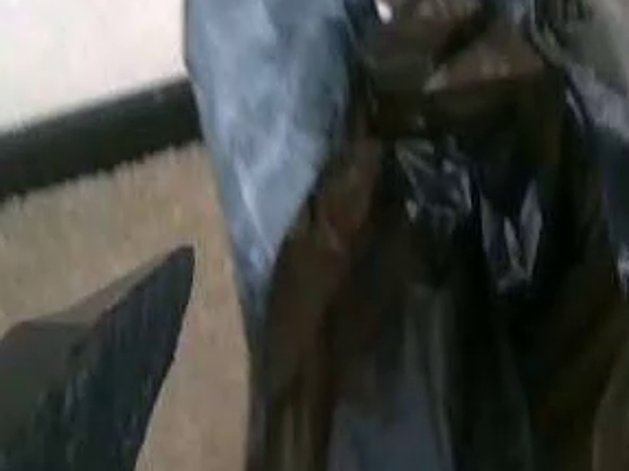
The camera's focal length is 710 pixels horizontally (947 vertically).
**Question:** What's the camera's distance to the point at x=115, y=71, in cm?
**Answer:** It's roughly 49.3 centimetres from the lens.

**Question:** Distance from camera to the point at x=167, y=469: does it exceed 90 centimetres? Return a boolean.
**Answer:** False

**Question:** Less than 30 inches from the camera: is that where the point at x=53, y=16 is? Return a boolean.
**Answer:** True

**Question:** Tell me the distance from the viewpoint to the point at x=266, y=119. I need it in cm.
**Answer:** Looks like 20.8 centimetres.

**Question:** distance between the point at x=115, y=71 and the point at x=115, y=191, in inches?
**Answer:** I get 2.9 inches.

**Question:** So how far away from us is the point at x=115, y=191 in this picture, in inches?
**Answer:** 21.1 inches or so.

